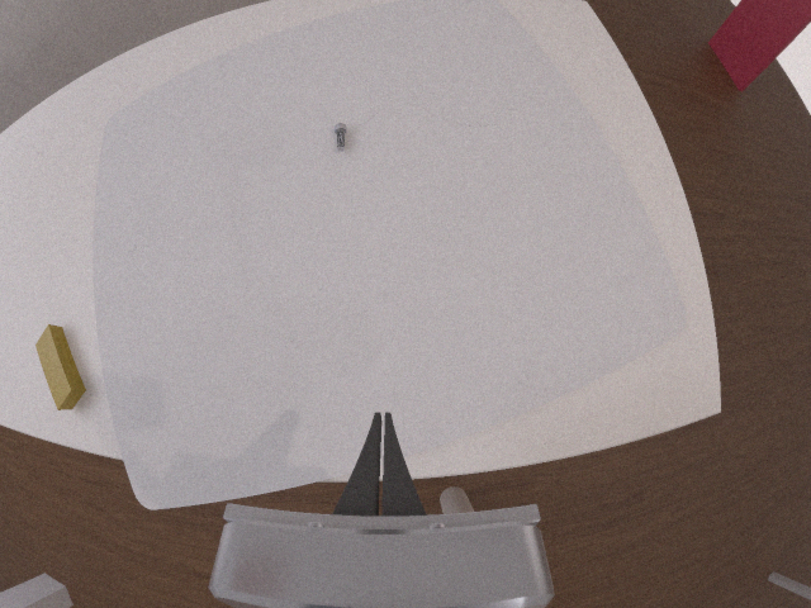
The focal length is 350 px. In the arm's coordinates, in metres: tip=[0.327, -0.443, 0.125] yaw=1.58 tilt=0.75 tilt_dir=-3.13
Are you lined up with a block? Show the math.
Block: pixel (60, 367)
Going straight down, the gripper lands at: (392, 398)
Error right in the image ≈ -0.303 m
Error up in the image ≈ 0.009 m
Image right, in the arm's axes = (cos(yaw), sin(yaw)) = (cos(1.58), sin(1.58)) = (-0.009, 1.000)
Image up, in the arm's axes = (-sin(yaw), cos(yaw)) = (-1.000, -0.009)
Move = error right · image right + error up · image up = -0.303 · (-0.009, 1.000) + 0.009 · (-1.000, -0.009) = (-0.006, -0.303) m
Target = tip + move = (0.327, -0.443) + (-0.006, -0.303) = (0.321, -0.746) m
Distance to move = √((-0.006)² + (-0.303)²) = 0.303 m
Lined up (within 0.02 m)? 0.303 ≥ 0.02, so no
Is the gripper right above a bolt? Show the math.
Bolt: pixel (340, 133)
Going straight down, the gripper lands at: (392, 398)
Error right in the image ≈ -0.037 m
Error up in the image ≈ 0.197 m
Image right, in the arm's axes = (cos(yaw), sin(yaw)) = (cos(1.58), sin(1.58)) = (-0.009, 1.000)
Image up, in the arm's axes = (-sin(yaw), cos(yaw)) = (-1.000, -0.009)
Move = error right · image right + error up · image up = -0.037 · (-0.009, 1.000) + 0.197 · (-1.000, -0.009) = (-0.197, -0.039) m
Target = tip + move = (0.327, -0.443) + (-0.197, -0.039) = (0.130, -0.482) m
Distance to move = √((-0.197)² + (-0.039)²) = 0.201 m
Lined up (within 0.02 m)? 0.201 ≥ 0.02, so no
